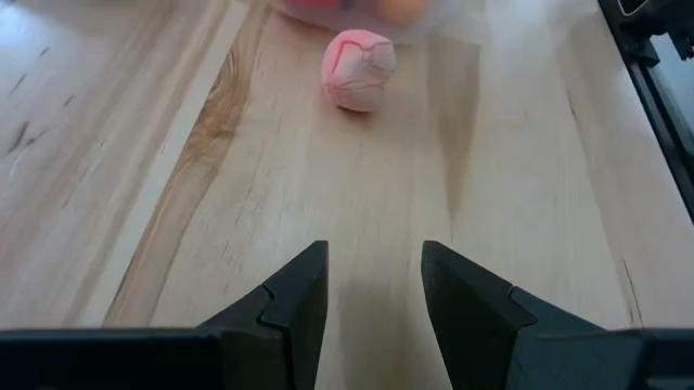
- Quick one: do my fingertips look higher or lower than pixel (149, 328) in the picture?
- The fingertips are higher in the picture.
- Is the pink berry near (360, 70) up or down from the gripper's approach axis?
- It's up in the gripper's frame.
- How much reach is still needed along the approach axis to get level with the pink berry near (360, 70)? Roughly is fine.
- That'd be 5 cm.
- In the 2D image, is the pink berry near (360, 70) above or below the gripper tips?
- In the 2D image, the pink berry near (360, 70) is above the gripper tips.
